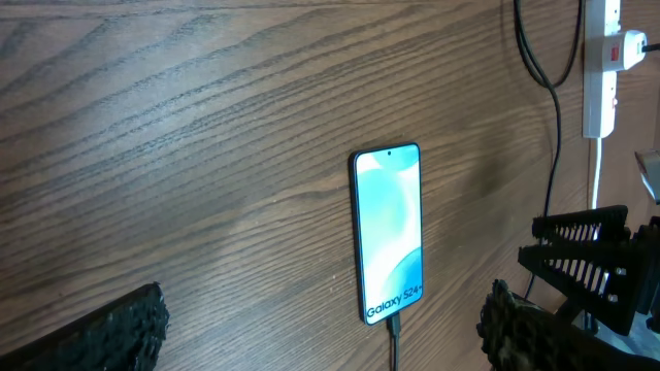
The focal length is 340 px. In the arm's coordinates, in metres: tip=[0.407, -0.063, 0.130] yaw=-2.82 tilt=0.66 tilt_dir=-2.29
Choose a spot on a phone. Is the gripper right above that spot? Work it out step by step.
Phone: pixel (384, 168)
Where the gripper would land: (203, 212)
Error right in the image ≈ 0.145 m
Error up in the image ≈ 0.022 m
Image right, in the arm's axes = (cos(yaw), sin(yaw)) = (cos(-2.82), sin(-2.82)) = (-0.949, -0.316)
Image up, in the arm's axes = (-sin(yaw), cos(yaw)) = (0.316, -0.949)
Move = error right × image right + error up × image up = 0.145 × (-0.949, -0.316) + 0.022 × (0.316, -0.949) = (-0.131, -0.067) m
Goal = tip + move = (0.407, -0.063) + (-0.131, -0.067) = (0.276, -0.130) m
Length of the move = √((-0.131)² + (-0.067)²) = 0.147 m
Lined up (within 0.02 m)? 0.147 ≥ 0.02, so no
